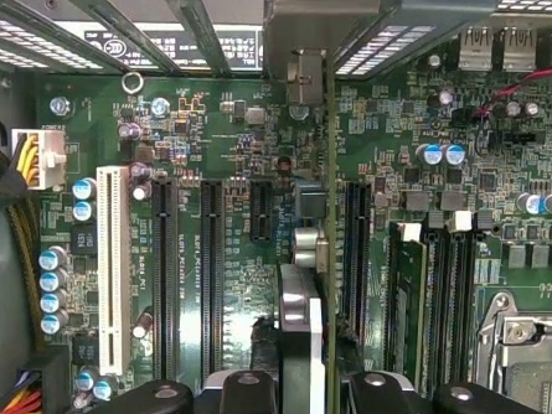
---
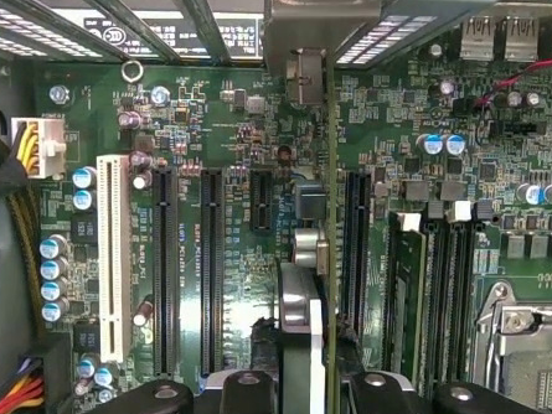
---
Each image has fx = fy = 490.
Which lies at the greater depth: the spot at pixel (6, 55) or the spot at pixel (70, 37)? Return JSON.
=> {"answer": "spot at pixel (6, 55)"}
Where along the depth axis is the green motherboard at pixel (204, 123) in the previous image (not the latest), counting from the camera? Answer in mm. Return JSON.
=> {"answer_mm": 206}
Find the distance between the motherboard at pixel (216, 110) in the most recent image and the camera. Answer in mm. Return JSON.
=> {"answer_mm": 205}
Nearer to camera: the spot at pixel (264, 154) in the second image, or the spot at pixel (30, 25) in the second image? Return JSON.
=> {"answer": "spot at pixel (30, 25) in the second image"}
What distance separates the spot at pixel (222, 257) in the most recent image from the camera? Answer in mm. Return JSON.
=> {"answer_mm": 214}
